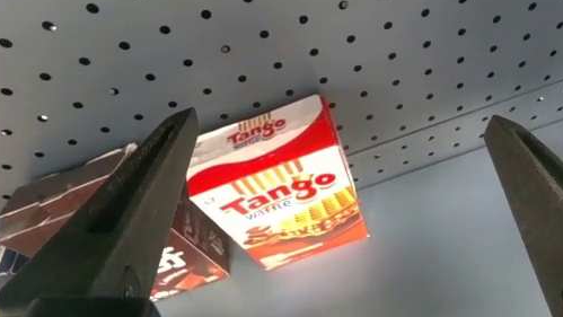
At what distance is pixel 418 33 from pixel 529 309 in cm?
21.1

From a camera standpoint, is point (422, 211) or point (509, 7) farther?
point (422, 211)

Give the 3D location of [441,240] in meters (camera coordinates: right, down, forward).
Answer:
(0.133, 0.068, 0.300)

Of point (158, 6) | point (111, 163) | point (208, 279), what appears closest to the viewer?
point (158, 6)

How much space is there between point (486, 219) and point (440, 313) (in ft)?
0.28

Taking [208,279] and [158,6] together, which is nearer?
[158,6]

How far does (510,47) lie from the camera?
0.823ft

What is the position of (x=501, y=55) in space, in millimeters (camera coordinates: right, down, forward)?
(161, -75, 255)

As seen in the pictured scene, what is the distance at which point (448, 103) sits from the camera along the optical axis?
0.934 feet

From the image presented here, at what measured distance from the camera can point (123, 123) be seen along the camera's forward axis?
0.26 meters

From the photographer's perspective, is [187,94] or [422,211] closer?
[187,94]

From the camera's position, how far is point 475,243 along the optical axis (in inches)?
11.39

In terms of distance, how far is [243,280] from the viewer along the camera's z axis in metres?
0.34

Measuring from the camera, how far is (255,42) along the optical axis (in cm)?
22.4

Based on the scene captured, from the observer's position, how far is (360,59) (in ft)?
0.80

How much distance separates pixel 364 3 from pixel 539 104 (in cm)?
19.6

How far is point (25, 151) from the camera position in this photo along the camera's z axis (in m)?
0.26

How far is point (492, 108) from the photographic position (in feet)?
0.97

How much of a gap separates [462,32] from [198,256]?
26.2cm

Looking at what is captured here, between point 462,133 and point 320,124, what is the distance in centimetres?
15.9

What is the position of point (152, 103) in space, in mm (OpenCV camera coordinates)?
(-83, -36, 247)

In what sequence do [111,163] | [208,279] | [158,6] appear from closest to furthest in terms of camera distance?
1. [158,6]
2. [111,163]
3. [208,279]

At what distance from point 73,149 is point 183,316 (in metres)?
0.17
